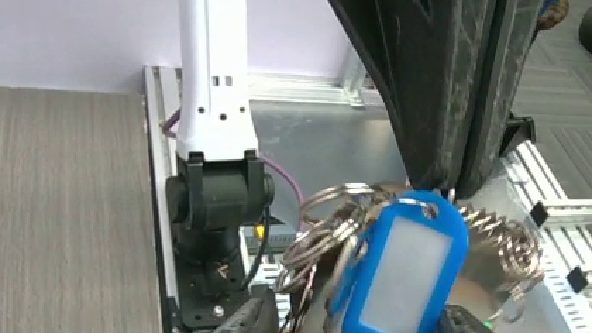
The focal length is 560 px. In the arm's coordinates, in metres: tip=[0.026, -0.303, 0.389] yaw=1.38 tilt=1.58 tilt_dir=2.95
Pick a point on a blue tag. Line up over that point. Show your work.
Blue tag: at (404, 273)
Spot straight below the gripper: (356, 312)
Error right in the image ~ 0.004 m
Error up in the image ~ -0.005 m (measured in the arm's xy plane; from this camera angle, the point appears above the landing spot)
Image right, in the arm's axes = (cos(yaw), sin(yaw)) = (cos(1.38), sin(1.38)) = (0.190, 0.982)
Image up, in the arm's axes = (-sin(yaw), cos(yaw)) = (-0.982, 0.190)
Move = error right * image right + error up * image up = 0.004 * (0.190, 0.982) + (-0.005) * (-0.982, 0.190) = (0.006, 0.003) m
Target = tip + move = (0.026, -0.303) + (0.006, 0.003) = (0.032, -0.300) m
Length of the move = sqrt(0.006**2 + 0.003**2) = 0.007 m
Lined up to begin with (within 0.02 m)? 0.007 < 0.02, so yes
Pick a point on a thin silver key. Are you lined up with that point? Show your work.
Thin silver key: at (328, 328)
Spot straight below the gripper: (356, 312)
Error right in the image ~ -0.008 m
Error up in the image ~ -0.009 m
Image right, in the arm's axes = (cos(yaw), sin(yaw)) = (cos(1.38), sin(1.38)) = (0.190, 0.982)
Image up, in the arm's axes = (-sin(yaw), cos(yaw)) = (-0.982, 0.190)
Move = error right * image right + error up * image up = -0.008 * (0.190, 0.982) + (-0.009) * (-0.982, 0.190) = (0.007, -0.010) m
Target = tip + move = (0.026, -0.303) + (0.007, -0.010) = (0.033, -0.313) m
Length of the move = sqrt(0.007**2 + (-0.010)**2) = 0.012 m
Lined up (within 0.02 m)? 0.012 < 0.02, so yes
